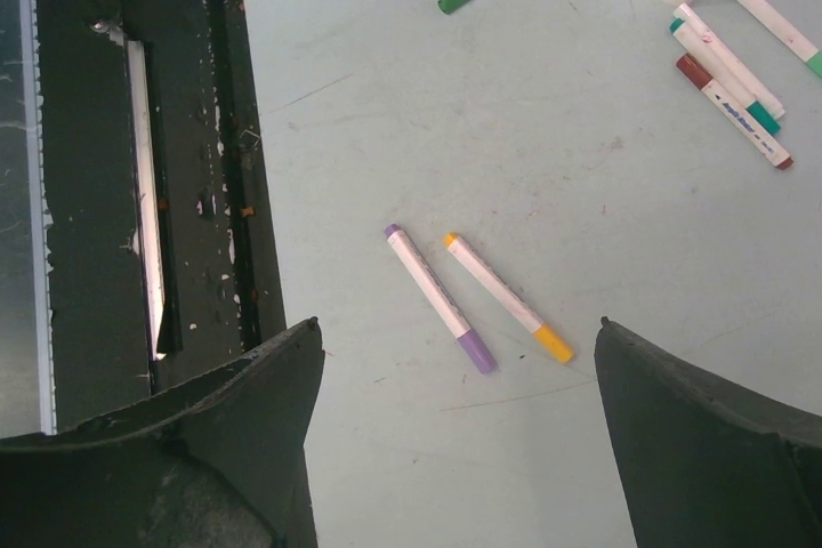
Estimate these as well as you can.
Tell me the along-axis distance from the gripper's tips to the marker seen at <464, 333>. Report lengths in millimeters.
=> 100
